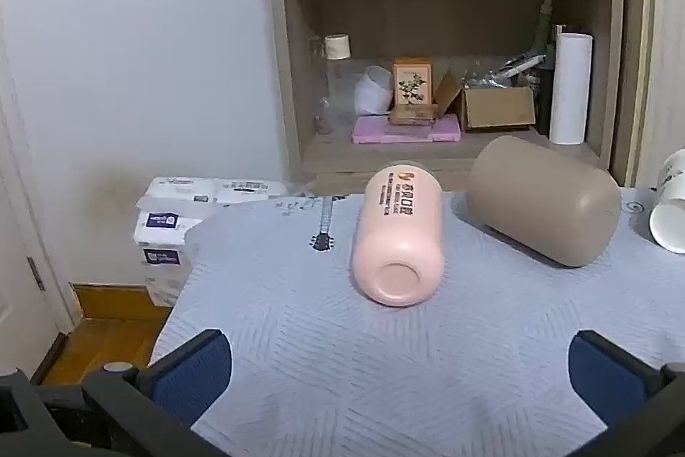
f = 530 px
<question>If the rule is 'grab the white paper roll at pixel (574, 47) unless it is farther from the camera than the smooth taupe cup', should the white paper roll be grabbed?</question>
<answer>No</answer>
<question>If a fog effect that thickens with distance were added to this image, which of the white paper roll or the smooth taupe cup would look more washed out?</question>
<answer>The white paper roll</answer>
